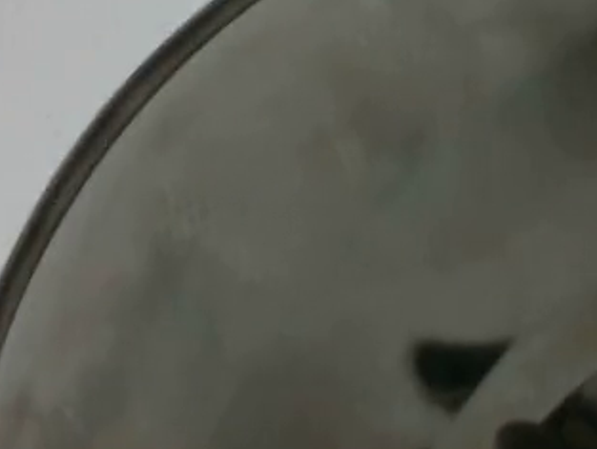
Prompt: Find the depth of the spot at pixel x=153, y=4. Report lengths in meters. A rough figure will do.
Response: Roughly 0.50 m.

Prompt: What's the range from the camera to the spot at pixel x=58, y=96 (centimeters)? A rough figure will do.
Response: About 49 cm from the camera.

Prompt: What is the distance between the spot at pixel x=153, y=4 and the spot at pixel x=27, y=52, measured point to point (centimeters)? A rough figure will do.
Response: The distance is about 7 cm.

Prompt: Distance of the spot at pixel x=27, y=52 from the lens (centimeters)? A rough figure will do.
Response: The depth is 45 cm.

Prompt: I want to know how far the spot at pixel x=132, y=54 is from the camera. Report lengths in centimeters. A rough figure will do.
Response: Close to 51 cm.

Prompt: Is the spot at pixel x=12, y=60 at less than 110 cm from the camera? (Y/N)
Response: Y.

